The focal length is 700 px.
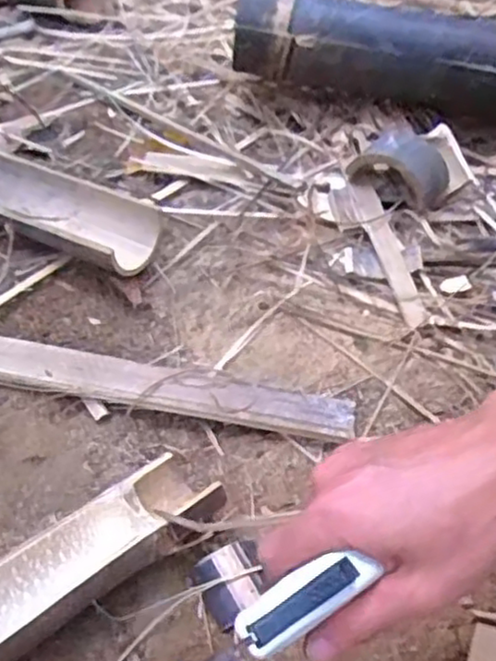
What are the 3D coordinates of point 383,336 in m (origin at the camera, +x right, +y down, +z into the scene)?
(0.117, 0.008, 0.638)

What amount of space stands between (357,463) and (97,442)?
0.288 m

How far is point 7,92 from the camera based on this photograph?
2.941ft

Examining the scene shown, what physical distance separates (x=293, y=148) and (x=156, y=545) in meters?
0.470

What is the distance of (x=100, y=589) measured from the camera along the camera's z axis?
43.1 centimetres

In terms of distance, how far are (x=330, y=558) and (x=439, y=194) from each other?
0.483 meters

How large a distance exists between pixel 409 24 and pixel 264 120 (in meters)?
0.169

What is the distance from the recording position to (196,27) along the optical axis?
936 mm

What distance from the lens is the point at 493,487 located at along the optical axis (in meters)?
0.307

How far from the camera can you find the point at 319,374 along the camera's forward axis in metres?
0.606

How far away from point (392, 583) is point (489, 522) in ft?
0.160

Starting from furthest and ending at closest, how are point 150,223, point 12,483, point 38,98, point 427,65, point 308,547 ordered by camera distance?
point 38,98 > point 427,65 > point 150,223 > point 12,483 > point 308,547

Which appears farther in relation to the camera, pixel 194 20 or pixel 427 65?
pixel 194 20

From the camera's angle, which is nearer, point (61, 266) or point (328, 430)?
point (328, 430)

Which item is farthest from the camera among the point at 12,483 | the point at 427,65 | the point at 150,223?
the point at 427,65

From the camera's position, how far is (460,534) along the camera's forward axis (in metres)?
0.304

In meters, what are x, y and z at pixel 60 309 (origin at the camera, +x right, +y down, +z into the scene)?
(-0.174, -0.019, 0.646)

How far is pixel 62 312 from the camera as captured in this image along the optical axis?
643 millimetres

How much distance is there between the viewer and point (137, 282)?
26.03 inches

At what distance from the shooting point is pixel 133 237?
675mm

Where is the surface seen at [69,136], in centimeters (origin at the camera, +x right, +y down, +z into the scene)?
(-20.5, -21.9, 82.0)

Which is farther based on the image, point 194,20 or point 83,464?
point 194,20

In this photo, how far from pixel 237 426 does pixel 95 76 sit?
1.773 feet
